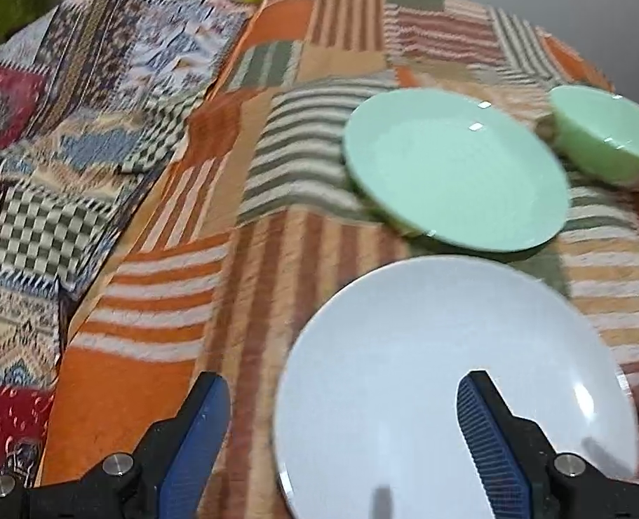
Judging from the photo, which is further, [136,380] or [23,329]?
[23,329]

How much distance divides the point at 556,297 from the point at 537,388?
6.1cm

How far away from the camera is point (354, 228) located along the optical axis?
278mm

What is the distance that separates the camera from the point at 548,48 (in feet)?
2.120

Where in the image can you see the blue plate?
(456, 438)

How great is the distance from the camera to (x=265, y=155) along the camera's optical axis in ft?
1.099

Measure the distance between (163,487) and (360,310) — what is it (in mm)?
164

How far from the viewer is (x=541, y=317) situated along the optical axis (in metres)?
0.229

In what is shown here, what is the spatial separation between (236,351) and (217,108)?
1.004 feet

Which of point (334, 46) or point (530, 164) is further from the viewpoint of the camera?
point (334, 46)

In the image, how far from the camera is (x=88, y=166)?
0.484 metres

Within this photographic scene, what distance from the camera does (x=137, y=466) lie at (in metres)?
0.070

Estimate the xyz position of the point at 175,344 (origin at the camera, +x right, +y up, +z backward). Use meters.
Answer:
(-0.086, -0.050, -0.243)

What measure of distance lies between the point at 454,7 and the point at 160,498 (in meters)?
0.855

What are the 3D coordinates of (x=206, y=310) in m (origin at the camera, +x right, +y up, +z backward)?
(-0.068, -0.030, -0.253)

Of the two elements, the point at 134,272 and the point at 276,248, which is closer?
the point at 276,248

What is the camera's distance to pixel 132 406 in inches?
8.43

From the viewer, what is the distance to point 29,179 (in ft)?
1.419
